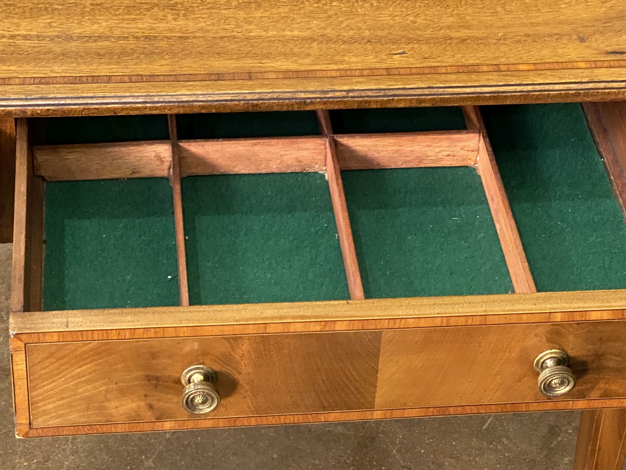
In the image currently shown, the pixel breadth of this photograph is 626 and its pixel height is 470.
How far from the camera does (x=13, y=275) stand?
0.93m

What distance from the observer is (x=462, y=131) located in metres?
1.15

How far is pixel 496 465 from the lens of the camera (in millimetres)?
1491

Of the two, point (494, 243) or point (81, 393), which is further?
point (494, 243)

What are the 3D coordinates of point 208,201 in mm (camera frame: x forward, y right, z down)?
(1129, -102, -33)

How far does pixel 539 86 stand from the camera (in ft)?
3.14

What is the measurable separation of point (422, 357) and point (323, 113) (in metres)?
0.32

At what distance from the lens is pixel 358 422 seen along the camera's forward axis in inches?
61.5

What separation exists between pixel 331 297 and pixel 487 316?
197mm

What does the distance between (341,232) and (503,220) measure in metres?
0.15

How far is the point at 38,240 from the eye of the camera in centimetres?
106

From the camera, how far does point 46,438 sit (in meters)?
1.54

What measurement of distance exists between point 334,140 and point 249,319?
285 millimetres

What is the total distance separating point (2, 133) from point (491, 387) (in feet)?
1.63

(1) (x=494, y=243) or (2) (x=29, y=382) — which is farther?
(1) (x=494, y=243)

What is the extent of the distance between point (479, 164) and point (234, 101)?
1.07ft

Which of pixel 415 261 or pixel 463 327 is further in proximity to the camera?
pixel 415 261

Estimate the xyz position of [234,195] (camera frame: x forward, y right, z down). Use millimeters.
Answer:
(1135, -77, -39)

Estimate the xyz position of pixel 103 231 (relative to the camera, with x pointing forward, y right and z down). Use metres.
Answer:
(1.10, -0.20, 0.00)

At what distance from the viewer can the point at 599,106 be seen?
120 centimetres

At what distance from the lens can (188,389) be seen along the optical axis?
3.02 feet
